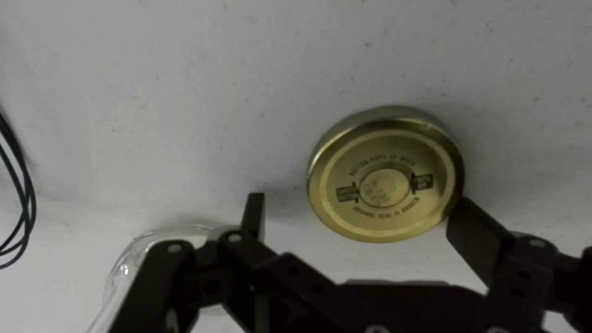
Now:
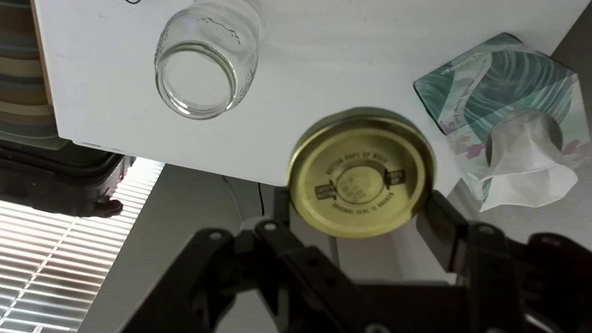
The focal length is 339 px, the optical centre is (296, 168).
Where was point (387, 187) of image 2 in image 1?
moved
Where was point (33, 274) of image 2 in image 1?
out of view
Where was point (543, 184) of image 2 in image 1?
out of view
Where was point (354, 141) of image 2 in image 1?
moved
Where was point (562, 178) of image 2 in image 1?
out of view
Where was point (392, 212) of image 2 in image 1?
moved
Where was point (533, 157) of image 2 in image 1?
out of view
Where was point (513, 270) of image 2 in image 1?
on the gripper
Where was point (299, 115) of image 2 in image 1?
out of view
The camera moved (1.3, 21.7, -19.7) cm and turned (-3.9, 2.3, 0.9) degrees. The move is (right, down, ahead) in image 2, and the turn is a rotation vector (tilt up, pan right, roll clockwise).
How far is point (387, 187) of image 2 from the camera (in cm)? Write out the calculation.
In image 1: it moved, so can't triangulate
Depth by eye ≈ 15.1 cm
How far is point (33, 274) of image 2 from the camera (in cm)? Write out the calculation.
In image 1: out of view, so can't triangulate
Depth by eye ≈ 80.8 cm
